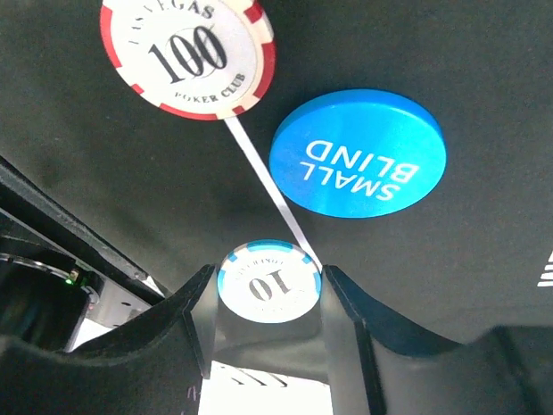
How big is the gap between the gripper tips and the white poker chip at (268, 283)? I estimate 0.007 m.
